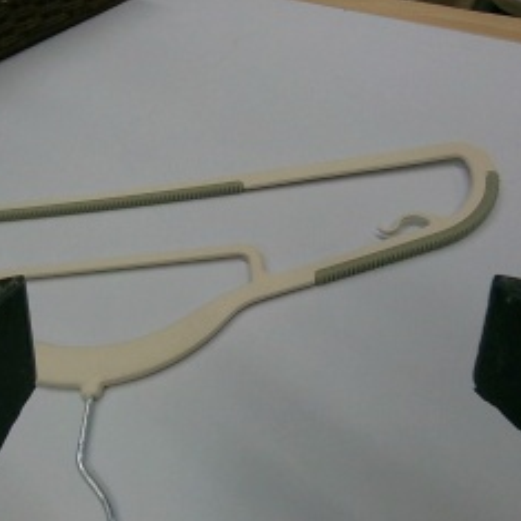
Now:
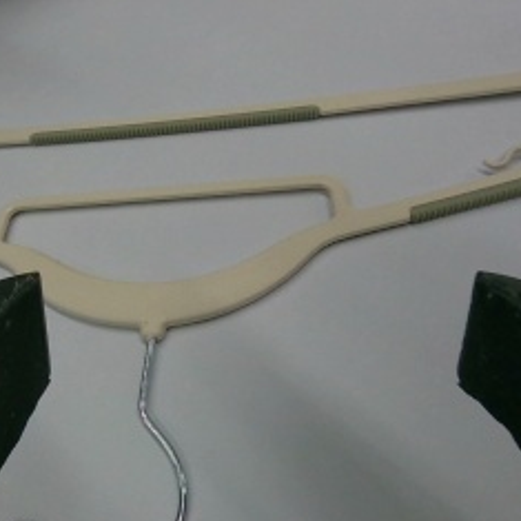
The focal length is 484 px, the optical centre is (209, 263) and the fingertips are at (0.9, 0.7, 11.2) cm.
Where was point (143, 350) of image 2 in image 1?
[82, 408]
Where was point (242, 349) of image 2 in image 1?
[170, 402]
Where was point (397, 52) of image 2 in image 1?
[311, 131]
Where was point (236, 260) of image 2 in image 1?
[167, 322]
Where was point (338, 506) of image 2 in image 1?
out of view
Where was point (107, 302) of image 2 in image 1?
[52, 366]
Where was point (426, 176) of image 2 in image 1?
[331, 242]
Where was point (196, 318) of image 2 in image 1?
[131, 376]
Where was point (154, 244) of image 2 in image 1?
[96, 311]
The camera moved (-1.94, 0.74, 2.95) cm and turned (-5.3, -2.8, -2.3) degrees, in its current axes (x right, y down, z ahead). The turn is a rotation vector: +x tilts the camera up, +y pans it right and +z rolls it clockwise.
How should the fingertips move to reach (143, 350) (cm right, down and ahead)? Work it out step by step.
Match in image 1: (82, 408)
Lens distortion: small
With the camera's turn undone = (82, 408) rotated by (5.3, 2.8, 2.3) degrees = (105, 355)
Shift in x = 105 − 143 = -38 px
Pixels from centre = 105 − 209 = -104 px
Depth = (focal length × move right − pixels from centre × move ahead) / shift = (484 × (-1.94) − (-104) × 2.95) / (-38) = (-938.96 − (-306.8)) / (-38) = -632.16 / (-38) = 16.6 cm
Right of the camera = (x − centre x) × depth / focal length = (143 − 209) × 16.6 / 484 = -2.3 cm
Down from the camera = (y − centre y) × depth / focal length = (350 − 263) × 16.6 / 484 = 3.0 cm
Offset = (right, down, depth) − fingertips = (-2.3, 3.0, 16.6) − (0.9, 0.7, 11.2) = (-3.2, 2.3, 5.4) cm
Between the fingers? no
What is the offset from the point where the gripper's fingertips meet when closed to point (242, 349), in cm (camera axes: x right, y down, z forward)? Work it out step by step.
Match in image 1: (170, 402)
Lens distortion: small
With the camera's turn undone = (170, 402) rotated by (5.3, 2.8, 2.3) degrees = (190, 353)
Shift in x = 190 − 242 = -52 px
Pixels from centre = 190 − 209 = -19 px
Depth = (focal length × move right − pixels from centre × move ahead) / shift = (484 × (-1.94) − (-19) × 2.95) / (-52) = (-938.96 − (-56.05)) / (-52) = -882.91 / (-52) = 17.0 cm
Right of the camera = (x − centre x) × depth / focal length = (242 − 209) × 17.0 / 484 = 1.2 cm
Down from the camera = (y − centre y) × depth / focal length = (349 − 263) × 17.0 / 484 = 3.0 cm
Offset = (right, down, depth) − fingertips = (1.2, 3.0, 17.0) − (0.9, 0.7, 11.2) = (0.3, 2.3, 5.8) cm
Between the fingers? no
